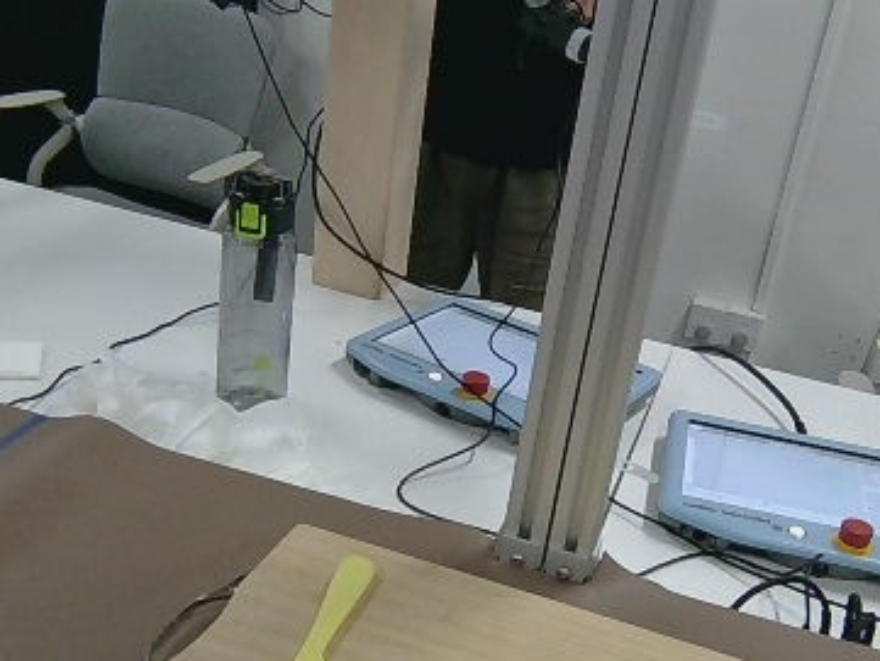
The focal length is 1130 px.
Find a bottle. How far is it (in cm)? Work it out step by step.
Pixel: (259, 235)
Opposite edges: (220, 289), (293, 291)
Size in the image = sqrt((293 - 220)**2 + (291 - 289)**2) = 73 px
Actual size ~ 6.8 cm
Depth = focal length * actual size / size in the image = 1130 * 6.8 / 73 = 105.3 cm
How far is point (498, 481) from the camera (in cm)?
106.7
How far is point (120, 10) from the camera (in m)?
2.44
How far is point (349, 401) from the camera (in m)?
1.17
